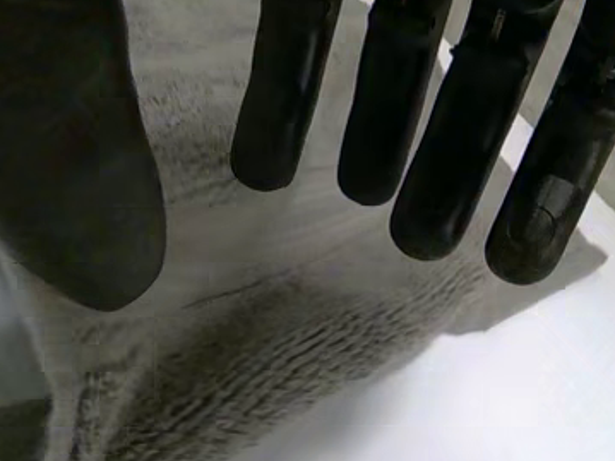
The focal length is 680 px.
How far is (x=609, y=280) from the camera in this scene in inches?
17.40

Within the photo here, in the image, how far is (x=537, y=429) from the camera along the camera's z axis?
0.916ft

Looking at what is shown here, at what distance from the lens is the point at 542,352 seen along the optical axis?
32.0 cm

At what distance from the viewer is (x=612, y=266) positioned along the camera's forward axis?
18.40 inches

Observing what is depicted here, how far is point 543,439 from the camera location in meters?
0.277

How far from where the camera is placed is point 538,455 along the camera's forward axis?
0.270 m

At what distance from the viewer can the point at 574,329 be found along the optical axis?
0.355 m

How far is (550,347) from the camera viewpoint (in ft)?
1.076

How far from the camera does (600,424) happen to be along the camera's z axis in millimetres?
309
